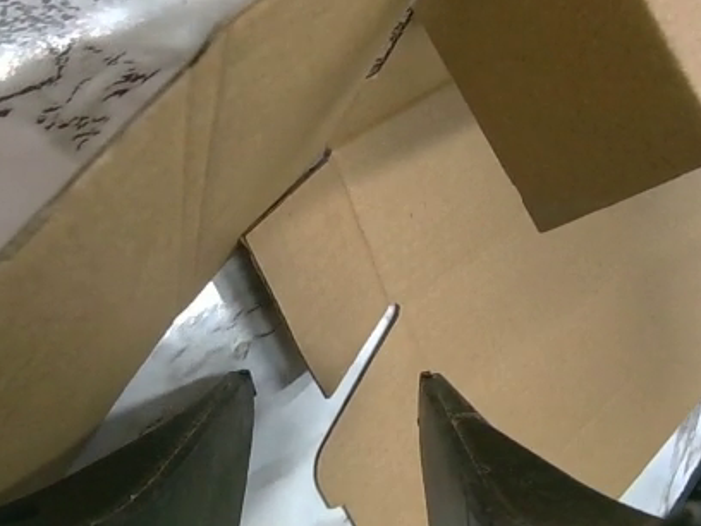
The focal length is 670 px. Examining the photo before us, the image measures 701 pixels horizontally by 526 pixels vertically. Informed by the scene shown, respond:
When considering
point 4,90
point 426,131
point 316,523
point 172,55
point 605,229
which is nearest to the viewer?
point 4,90

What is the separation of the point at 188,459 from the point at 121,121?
0.07 metres

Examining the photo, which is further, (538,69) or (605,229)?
(605,229)

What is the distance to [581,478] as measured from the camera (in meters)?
0.26

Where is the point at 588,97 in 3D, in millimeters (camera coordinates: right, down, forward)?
(34, -24, 98)

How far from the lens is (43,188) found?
0.402 feet

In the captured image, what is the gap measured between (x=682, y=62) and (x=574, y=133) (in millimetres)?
20

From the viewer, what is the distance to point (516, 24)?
102mm

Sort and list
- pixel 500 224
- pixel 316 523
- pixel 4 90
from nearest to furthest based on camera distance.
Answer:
pixel 4 90
pixel 316 523
pixel 500 224

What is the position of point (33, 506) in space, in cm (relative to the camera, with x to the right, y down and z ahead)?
(-3.7, 2.8, 7.6)

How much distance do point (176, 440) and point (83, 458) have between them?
0.04 metres

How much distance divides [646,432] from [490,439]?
0.22m

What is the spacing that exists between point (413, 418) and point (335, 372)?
36 mm

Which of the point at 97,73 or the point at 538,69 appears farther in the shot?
the point at 97,73

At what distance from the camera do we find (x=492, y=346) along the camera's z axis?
216 millimetres

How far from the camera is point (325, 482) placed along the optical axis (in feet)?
0.56

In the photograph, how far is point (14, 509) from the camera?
0.07 metres

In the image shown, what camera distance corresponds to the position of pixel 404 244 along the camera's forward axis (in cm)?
18.8

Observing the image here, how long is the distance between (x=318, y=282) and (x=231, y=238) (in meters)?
0.03

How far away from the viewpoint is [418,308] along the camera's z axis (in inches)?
7.59

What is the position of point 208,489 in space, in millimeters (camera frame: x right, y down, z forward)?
(-21, 34, 99)

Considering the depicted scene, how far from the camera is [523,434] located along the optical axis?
231 mm

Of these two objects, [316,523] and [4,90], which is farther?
[316,523]
